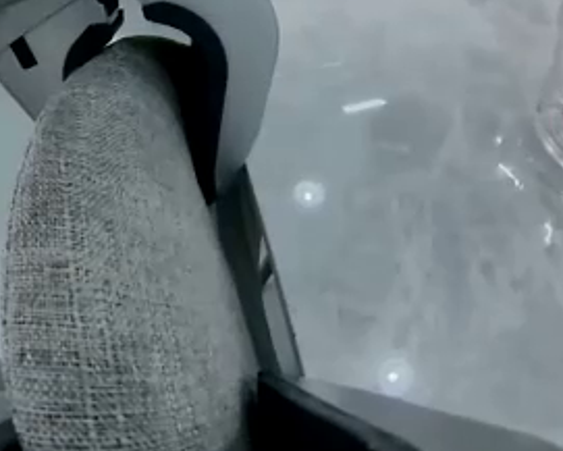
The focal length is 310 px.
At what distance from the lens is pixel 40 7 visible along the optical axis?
59 millimetres

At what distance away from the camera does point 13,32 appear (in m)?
0.06

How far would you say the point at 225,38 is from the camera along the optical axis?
0.09m

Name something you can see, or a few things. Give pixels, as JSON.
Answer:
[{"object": "pale marble tabletop", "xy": [512, 289]}]

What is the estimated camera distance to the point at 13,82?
71mm

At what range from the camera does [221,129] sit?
113mm

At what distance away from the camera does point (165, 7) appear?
7.8cm

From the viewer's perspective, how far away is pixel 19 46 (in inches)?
2.73
